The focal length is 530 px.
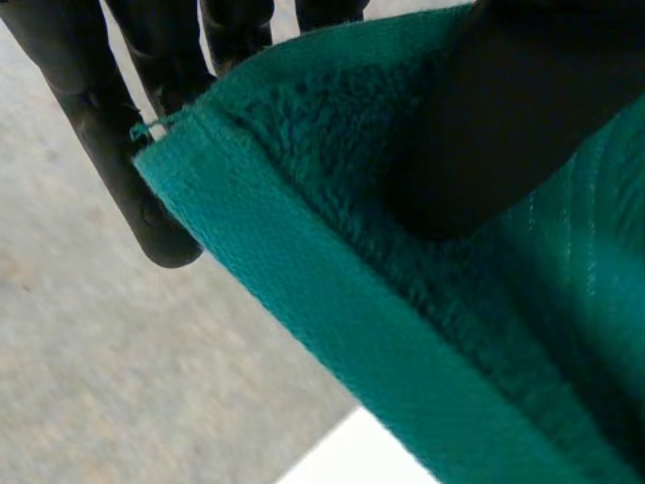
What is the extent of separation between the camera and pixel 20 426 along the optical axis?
0.570 m

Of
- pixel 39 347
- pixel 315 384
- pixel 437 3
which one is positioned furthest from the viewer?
pixel 437 3

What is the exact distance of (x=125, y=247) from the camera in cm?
63.3

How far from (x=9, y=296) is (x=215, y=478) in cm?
32.4

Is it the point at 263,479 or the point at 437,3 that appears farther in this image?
the point at 437,3

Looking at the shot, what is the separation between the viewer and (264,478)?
2.147 ft

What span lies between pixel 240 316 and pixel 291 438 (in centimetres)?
17.2

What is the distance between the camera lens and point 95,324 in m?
0.610

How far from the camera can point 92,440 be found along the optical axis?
1.945 ft

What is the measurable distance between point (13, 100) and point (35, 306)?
0.800ft

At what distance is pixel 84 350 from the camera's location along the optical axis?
0.602 metres

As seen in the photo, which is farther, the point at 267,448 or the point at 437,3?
the point at 437,3

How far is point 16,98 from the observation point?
0.613 metres

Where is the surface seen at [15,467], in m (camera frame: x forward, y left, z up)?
(0.563, 0.341, -0.250)

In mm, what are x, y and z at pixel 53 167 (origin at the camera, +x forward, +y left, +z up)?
(617, 320, 89)

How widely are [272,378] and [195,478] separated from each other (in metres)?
0.152

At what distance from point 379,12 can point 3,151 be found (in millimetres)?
555

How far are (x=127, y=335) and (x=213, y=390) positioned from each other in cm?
12.6

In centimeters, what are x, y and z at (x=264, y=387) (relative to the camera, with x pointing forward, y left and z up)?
(67.0, 7.5, -18.8)

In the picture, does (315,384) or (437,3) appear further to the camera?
(437,3)

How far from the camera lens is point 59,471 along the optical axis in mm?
577

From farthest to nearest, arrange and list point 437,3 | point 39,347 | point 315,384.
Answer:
1. point 437,3
2. point 315,384
3. point 39,347

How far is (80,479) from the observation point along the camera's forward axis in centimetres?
58.4
